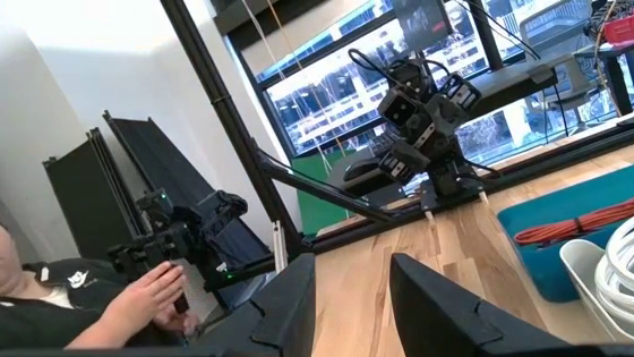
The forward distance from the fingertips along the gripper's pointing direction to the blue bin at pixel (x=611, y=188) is 303 mm.
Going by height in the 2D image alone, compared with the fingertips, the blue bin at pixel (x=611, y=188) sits higher.
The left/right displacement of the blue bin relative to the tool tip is 321 mm right.
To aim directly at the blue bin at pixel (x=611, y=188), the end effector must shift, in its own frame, down.
